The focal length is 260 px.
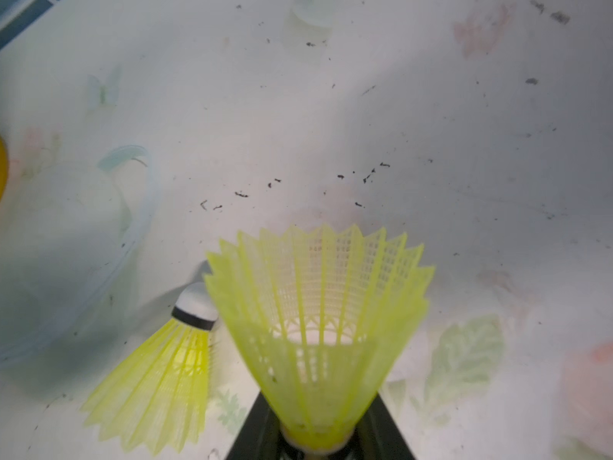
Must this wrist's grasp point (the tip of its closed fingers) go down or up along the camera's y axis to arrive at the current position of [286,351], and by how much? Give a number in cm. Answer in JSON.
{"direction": "up", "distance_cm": 2.5}

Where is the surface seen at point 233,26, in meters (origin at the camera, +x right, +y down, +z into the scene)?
(-0.055, -0.143, 0.199)

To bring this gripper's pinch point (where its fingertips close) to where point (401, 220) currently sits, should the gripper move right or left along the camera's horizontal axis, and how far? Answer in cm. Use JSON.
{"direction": "right", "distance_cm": 5.3}

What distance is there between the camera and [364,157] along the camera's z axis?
158 millimetres

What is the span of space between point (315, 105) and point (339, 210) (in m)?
0.068

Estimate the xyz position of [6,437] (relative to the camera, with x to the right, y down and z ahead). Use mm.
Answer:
(-272, 175, 232)

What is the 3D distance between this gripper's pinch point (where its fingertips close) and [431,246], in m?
0.094

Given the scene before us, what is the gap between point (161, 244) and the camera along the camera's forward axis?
0.654ft

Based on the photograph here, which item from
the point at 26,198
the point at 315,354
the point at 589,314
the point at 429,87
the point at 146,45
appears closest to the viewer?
the point at 315,354

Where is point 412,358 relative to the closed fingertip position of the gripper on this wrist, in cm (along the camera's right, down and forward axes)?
(5.6, 1.3, 4.5)

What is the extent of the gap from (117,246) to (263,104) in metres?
0.159

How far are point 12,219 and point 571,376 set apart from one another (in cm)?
44.3

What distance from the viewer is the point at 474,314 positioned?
132mm

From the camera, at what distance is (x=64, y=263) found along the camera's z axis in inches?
9.04

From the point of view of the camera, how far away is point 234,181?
7.29 inches

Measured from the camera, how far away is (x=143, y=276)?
20.2 cm

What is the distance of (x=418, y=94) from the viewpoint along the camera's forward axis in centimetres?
15.3

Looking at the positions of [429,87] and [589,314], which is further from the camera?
[429,87]

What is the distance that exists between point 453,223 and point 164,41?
0.842 feet

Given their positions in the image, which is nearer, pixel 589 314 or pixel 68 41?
pixel 589 314

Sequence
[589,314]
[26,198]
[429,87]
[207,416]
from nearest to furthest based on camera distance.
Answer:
[589,314] → [429,87] → [207,416] → [26,198]

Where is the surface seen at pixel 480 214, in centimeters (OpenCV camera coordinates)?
(9.2, -0.7, 13.6)

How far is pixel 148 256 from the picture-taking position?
0.202 metres

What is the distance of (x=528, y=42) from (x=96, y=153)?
31.9cm

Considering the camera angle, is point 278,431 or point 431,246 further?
point 431,246

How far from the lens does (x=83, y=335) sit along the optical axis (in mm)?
215

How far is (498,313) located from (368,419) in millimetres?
101
